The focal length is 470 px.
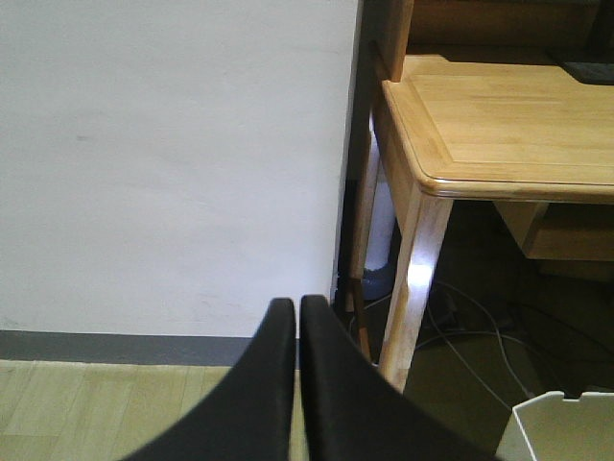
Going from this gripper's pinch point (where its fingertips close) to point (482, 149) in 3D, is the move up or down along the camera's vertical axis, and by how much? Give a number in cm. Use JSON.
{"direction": "up", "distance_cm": 10.4}

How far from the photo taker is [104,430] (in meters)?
1.03

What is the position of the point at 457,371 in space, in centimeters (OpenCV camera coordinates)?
(41.2, 41.4, 122.9)

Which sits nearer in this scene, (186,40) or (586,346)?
(186,40)

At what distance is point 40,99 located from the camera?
788 mm

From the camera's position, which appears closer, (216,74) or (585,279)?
(216,74)

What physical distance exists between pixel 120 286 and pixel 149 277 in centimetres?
7.3

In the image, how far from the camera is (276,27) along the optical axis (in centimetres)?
71.8

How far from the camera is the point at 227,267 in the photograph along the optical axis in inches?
39.40

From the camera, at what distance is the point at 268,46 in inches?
28.93

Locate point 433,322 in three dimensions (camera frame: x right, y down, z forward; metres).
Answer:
(0.387, 0.318, 1.353)

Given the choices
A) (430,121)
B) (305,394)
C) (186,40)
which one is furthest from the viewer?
(186,40)

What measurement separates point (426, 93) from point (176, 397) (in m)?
0.86

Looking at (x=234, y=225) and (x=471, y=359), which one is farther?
(x=471, y=359)

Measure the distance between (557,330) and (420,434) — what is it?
1498 millimetres

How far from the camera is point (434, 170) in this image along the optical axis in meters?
0.54

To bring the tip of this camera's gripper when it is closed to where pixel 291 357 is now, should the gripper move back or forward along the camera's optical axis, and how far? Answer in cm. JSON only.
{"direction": "back", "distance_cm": 3.2}

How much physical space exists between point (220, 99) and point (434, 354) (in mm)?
893

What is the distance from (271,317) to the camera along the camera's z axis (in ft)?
0.34

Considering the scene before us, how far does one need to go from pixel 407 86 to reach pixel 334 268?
1.392ft

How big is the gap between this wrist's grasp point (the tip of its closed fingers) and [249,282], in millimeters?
922

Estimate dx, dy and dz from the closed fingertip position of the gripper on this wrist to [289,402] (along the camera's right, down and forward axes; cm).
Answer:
(-0.1, 0.0, -4.5)

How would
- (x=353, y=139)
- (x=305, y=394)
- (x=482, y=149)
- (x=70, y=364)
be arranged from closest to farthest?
(x=305, y=394)
(x=482, y=149)
(x=353, y=139)
(x=70, y=364)

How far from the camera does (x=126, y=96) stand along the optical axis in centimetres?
78.3

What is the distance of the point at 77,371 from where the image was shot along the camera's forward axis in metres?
1.15

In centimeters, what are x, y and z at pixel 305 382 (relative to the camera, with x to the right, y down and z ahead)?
(0.2, 3.5, 9.8)

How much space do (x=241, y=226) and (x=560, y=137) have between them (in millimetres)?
566
